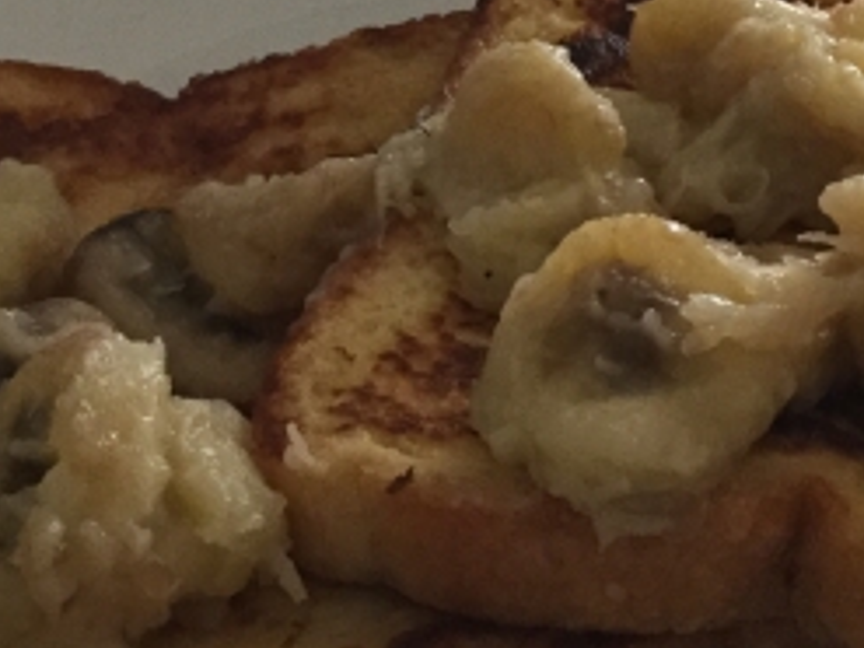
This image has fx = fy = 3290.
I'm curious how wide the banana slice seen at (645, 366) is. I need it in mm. The banana slice seen at (645, 366): about 28 millimeters.
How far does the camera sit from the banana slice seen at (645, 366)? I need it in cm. I'd estimate 31.5 centimeters.
